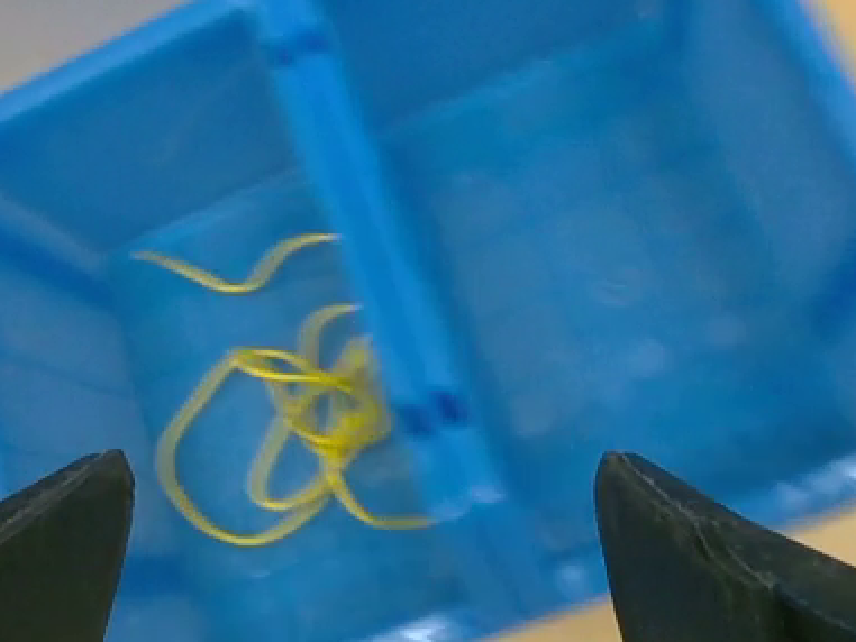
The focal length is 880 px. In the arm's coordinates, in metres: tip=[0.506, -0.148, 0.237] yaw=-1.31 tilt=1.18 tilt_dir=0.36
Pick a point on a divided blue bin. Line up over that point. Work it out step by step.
Divided blue bin: pixel (627, 218)
Spot straight below the gripper: (468, 532)
Offset right in the picture ~ 0.055 m
Offset up in the picture ~ 0.137 m
Picture right, in the arm's axes = (cos(yaw), sin(yaw)) = (cos(-1.31), sin(-1.31)) = (0.258, -0.966)
Picture up, in the arm's axes = (-sin(yaw), cos(yaw)) = (0.966, 0.258)
Move = offset right * picture right + offset up * picture up = 0.055 * (0.258, -0.966) + 0.137 * (0.966, 0.258) = (0.147, -0.018) m
Goal = tip + move = (0.506, -0.148) + (0.147, -0.018) = (0.653, -0.166) m
Distance to move = sqrt(0.147**2 + (-0.018)**2) = 0.148 m
Lined up already (within 0.02 m)? 0.148 >= 0.02, so no
